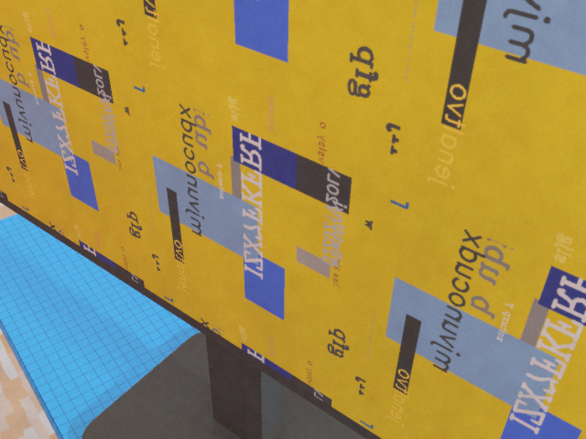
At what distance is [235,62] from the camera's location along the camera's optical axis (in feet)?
1.096

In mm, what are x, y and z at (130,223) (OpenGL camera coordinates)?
(-116, -3, -483)

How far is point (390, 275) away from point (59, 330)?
0.445 m

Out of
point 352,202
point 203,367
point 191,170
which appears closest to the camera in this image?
point 352,202

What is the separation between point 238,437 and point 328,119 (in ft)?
1.162

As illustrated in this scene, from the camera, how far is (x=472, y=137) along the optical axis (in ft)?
0.891

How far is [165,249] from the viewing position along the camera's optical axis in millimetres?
471

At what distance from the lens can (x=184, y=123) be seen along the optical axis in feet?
1.263

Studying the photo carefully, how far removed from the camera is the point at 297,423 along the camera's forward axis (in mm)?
586

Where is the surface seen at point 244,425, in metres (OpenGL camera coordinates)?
(-0.040, -0.170, -0.558)

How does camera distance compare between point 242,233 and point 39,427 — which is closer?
point 242,233

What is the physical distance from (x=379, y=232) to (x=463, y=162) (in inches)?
2.60

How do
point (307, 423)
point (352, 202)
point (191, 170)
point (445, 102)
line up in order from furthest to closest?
1. point (307, 423)
2. point (191, 170)
3. point (352, 202)
4. point (445, 102)

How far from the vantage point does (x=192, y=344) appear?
0.653 meters

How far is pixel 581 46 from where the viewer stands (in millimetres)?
227

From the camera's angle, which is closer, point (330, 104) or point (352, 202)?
point (330, 104)

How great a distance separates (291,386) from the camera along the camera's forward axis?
0.459m

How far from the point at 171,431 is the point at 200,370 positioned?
0.067 metres

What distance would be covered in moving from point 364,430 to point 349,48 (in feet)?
0.829

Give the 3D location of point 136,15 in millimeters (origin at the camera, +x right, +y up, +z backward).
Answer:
(-84, 110, -363)

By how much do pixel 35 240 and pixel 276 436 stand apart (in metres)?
0.386

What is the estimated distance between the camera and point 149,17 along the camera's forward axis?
357 mm

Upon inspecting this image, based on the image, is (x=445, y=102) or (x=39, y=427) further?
(x=39, y=427)
